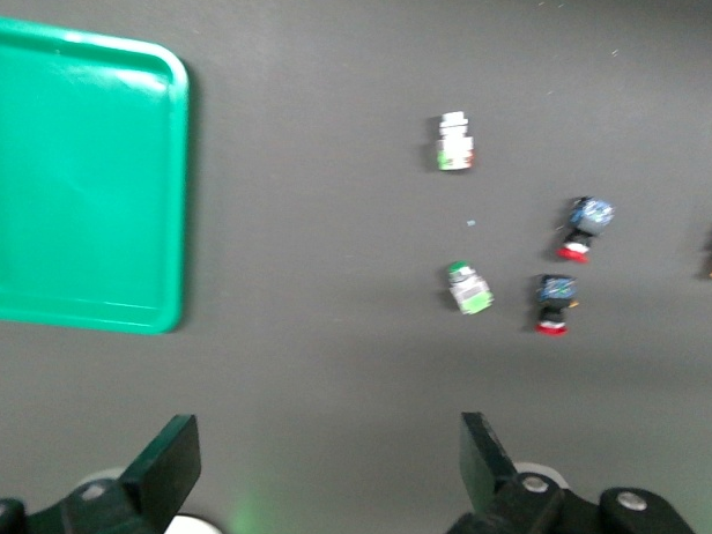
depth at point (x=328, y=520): 666 millimeters.
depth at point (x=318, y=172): 540 millimeters.
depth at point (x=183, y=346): 587 millimeters.
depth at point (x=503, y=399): 627 millimeters.
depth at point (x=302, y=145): 531 millimeters.
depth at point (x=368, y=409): 622 millimeters.
